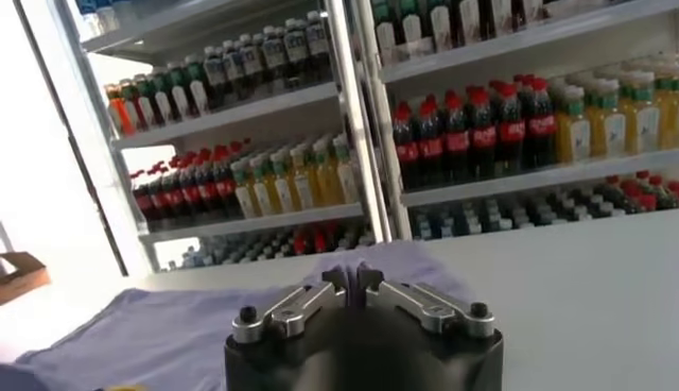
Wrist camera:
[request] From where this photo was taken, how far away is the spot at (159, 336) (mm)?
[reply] 438 mm
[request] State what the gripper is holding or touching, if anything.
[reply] The gripper's fingertips are at a piece of light purple cloth, which they appear to be touching.
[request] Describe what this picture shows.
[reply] A gripper reaches over a white surface with a light purple cloth on it, in front of shelves stocked with rows of bottled drinks.
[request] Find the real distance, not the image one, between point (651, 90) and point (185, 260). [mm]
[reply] 1574 mm
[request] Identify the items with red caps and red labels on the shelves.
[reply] They are bottles of a dark drink that looks like cola.
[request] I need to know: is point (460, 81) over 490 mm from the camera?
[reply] Yep
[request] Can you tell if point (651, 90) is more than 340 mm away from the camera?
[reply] Yep
